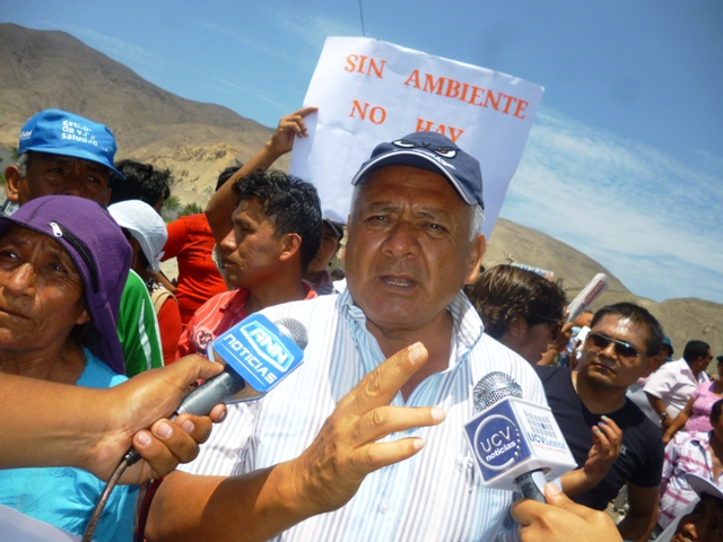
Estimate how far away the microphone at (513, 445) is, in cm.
59.4
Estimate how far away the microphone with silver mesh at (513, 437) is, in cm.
59.4
